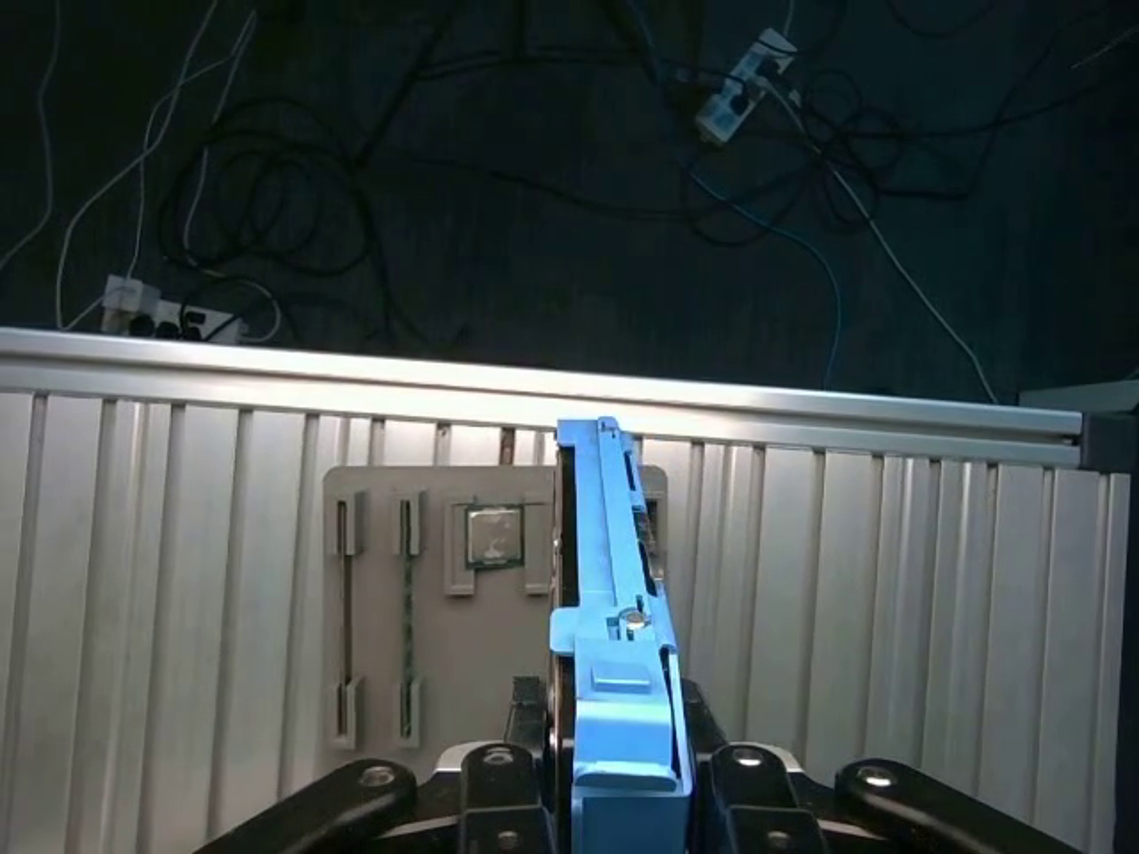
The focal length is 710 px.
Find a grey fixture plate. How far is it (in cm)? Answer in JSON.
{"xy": [483, 607], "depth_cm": 42.3}
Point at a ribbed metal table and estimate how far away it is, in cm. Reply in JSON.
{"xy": [162, 589], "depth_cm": 41.8}
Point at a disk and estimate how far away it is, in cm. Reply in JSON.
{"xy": [614, 607], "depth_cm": 13.6}
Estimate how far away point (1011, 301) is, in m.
1.329
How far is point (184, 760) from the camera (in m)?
0.417
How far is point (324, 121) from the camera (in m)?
1.247
